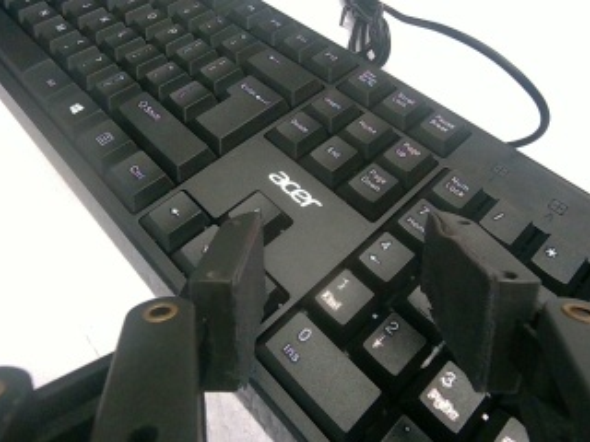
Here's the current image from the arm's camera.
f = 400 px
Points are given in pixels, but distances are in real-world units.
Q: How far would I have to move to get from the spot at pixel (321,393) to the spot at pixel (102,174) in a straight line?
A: 109 millimetres.
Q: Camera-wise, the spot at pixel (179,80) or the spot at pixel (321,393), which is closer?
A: The spot at pixel (321,393).
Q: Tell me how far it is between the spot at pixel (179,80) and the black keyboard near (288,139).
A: 60 millimetres.
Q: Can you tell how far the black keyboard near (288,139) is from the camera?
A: 152 millimetres.
